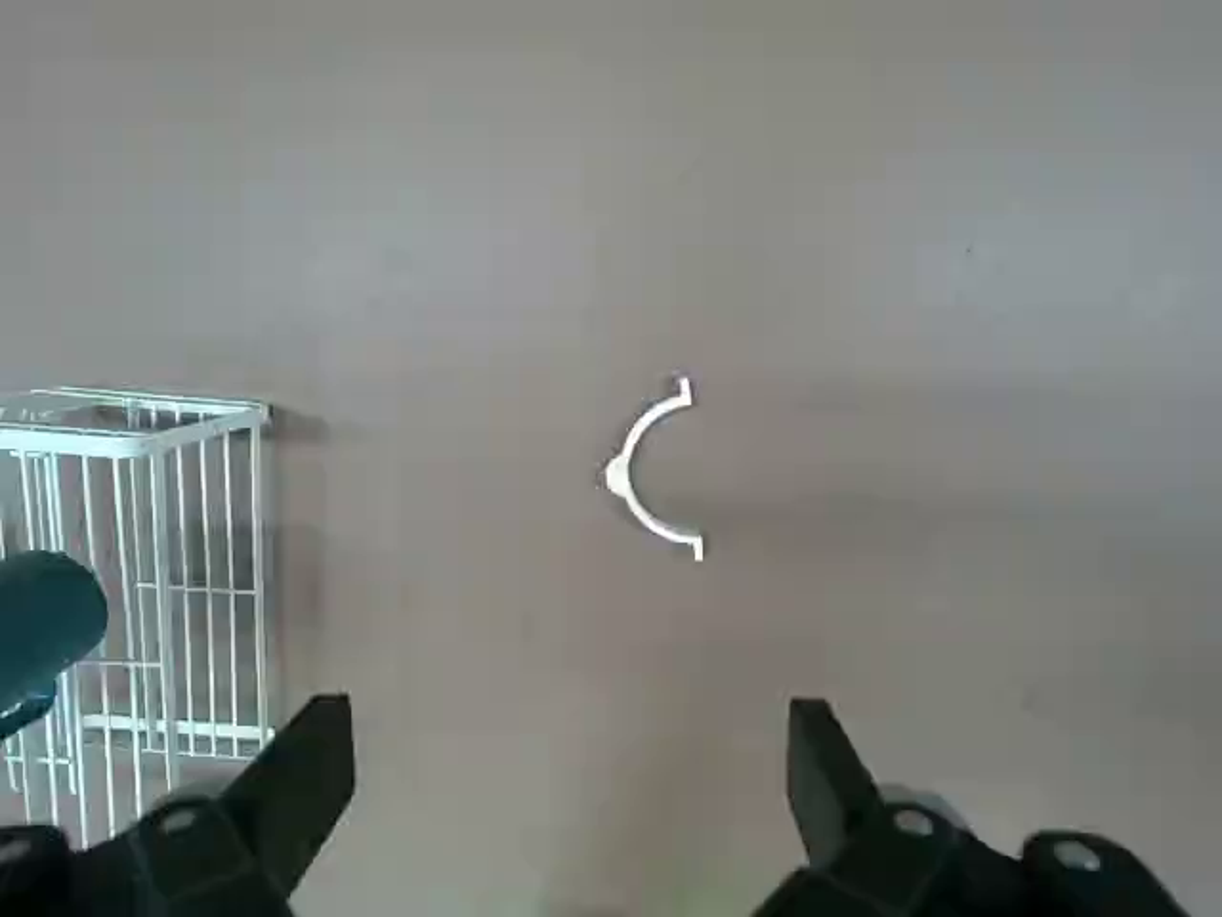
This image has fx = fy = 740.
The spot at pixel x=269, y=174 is 0.000 meters above the table.
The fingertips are 0.461 meters off the table.
